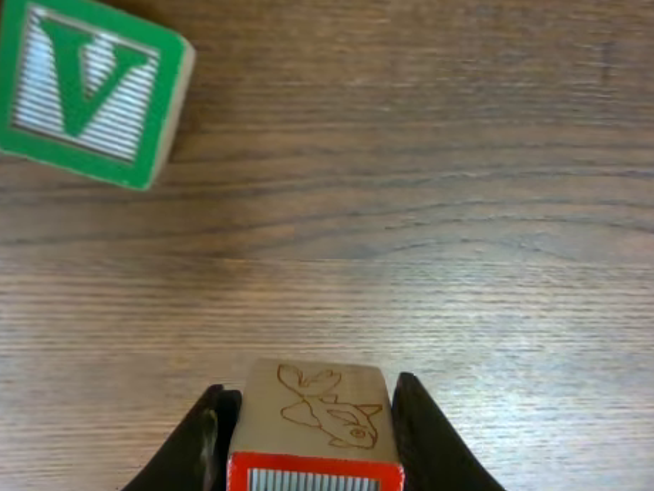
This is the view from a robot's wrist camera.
<question>The spot at (331, 264) and the wooden block at (314, 417): which is further from the camera?</question>
<answer>The spot at (331, 264), it's more distant.</answer>
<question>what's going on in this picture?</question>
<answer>a dark gripper is holding a block with a fish-like animal drawn on it and a red edge, while a green-edged letter block sits on a wooden surface.</answer>
<question>Please report the distance between the lens and the spot at (148, 266). Round it.</question>
<answer>I'd say 13 cm.</answer>
<question>Between the spot at (184, 302) and the spot at (204, 454), which is nearer the lens?</question>
<answer>I'd say the spot at (204, 454).</answer>
<question>What's the straight distance from the spot at (204, 454) over to the wooden block at (314, 417)? Round it.</question>
<answer>That's roughly 2 cm.</answer>
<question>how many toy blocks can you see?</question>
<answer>there are two toy blocks.</answer>
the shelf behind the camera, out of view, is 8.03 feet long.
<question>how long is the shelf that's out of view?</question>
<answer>the shelf is 8.03 feet long.</answer>
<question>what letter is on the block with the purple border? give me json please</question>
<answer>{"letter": "v", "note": "the border of that block is green, not purple"}</answer>
